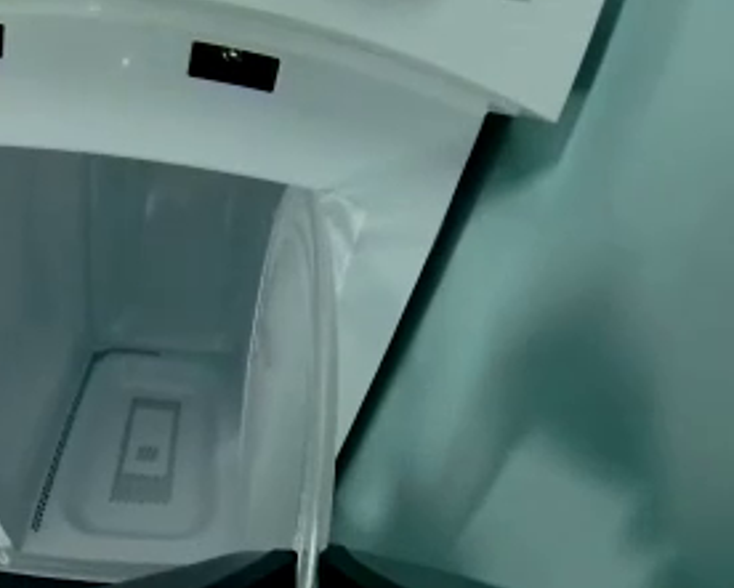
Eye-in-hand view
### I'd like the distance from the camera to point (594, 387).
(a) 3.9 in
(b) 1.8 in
a

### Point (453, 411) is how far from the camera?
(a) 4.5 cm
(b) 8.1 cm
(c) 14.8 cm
c

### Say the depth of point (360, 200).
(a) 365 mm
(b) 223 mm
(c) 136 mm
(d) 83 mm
c

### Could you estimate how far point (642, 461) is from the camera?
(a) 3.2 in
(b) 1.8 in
a

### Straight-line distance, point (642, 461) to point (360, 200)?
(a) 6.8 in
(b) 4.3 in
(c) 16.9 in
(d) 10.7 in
b

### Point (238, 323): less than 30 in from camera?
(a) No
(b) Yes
b

